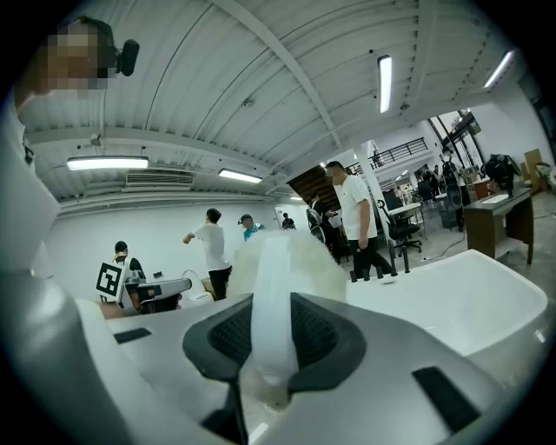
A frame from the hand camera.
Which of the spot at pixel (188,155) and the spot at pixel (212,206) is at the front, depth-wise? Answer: spot at pixel (188,155)
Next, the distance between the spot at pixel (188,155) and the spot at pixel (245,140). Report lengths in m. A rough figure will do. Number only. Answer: 1.0
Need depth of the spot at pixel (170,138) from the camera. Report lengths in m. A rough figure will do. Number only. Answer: 1.2
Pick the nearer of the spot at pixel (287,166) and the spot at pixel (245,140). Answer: spot at pixel (245,140)
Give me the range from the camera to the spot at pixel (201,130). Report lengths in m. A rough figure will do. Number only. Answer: 1.5
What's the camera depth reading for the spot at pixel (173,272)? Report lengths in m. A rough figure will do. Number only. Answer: 2.0
